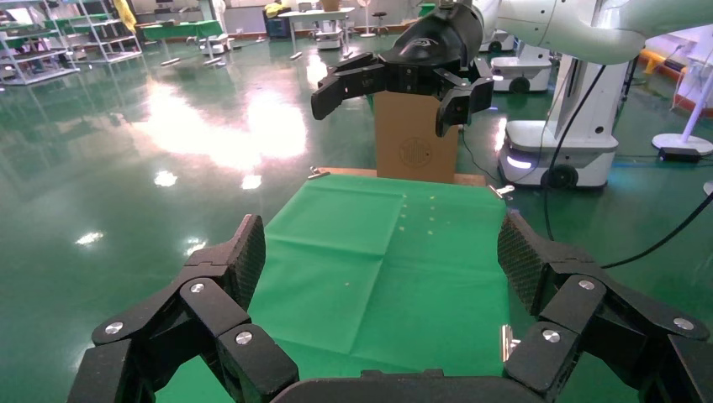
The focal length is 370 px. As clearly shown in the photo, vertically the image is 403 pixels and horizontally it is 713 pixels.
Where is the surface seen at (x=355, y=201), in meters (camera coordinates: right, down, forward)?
(-0.006, -0.014, 1.076)

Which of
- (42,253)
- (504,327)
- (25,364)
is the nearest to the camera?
(504,327)

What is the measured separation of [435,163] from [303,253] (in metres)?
1.269

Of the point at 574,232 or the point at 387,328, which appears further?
the point at 574,232

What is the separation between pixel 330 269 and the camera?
2.724ft

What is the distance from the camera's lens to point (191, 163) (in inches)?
119.84

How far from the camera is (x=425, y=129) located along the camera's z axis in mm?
1864

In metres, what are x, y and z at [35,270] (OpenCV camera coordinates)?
(-1.793, 0.362, 2.020)

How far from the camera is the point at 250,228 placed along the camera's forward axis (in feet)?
0.468

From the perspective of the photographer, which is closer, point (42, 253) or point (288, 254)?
point (288, 254)

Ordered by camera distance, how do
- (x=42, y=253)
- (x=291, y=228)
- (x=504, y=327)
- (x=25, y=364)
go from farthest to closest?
(x=42, y=253) > (x=25, y=364) > (x=291, y=228) > (x=504, y=327)

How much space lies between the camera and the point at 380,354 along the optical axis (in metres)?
0.637

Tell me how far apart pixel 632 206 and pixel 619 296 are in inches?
105.53

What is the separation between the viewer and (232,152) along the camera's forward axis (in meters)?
3.190

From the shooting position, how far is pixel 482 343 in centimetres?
65.0

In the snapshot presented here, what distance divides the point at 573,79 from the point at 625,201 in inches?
33.02

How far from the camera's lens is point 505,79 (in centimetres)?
440.7

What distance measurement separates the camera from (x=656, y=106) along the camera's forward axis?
149.02 inches

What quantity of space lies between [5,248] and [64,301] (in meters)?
0.754

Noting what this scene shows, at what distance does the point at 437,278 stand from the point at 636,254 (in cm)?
165.4

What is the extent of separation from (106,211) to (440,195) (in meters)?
2.410

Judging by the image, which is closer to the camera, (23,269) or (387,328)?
(387,328)

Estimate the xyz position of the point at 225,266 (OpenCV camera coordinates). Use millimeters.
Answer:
(-43, 20, 118)
